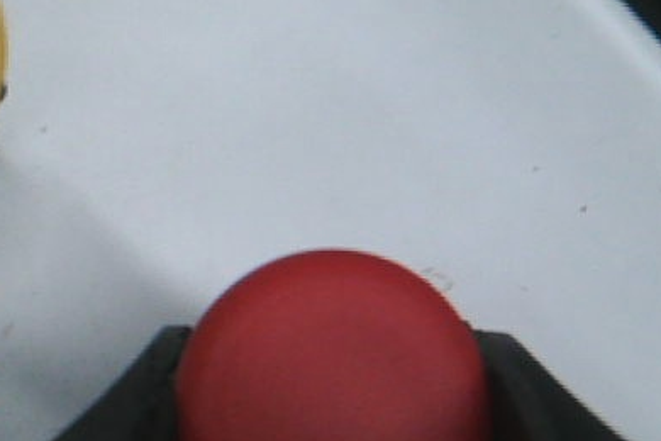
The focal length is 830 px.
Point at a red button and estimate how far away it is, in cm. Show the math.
Pixel: (333, 396)
Endpoints: (180, 422), (488, 422)
Size in pixels = 488 - 180 = 308 px
True size: about 3.8 cm
Depth = focal length * true size / size in pixels = 830 * 3.8 / 308 = 10.2 cm
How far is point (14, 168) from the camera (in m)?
0.177
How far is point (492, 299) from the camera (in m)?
0.226
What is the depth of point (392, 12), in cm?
23.0
